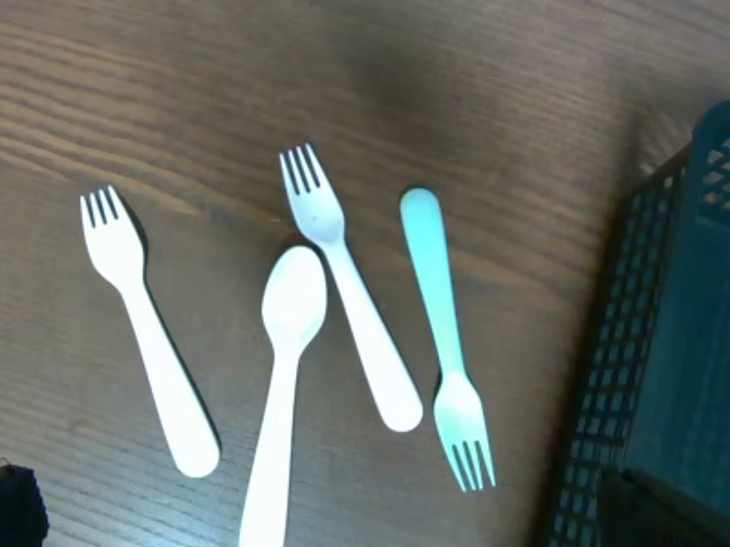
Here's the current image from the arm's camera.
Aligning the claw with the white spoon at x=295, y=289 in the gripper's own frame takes 0.8 cm to the left and 6.5 cm down.
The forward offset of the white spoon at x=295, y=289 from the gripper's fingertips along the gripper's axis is 20.9 cm.
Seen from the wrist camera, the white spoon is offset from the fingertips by 0.8 cm to the left.
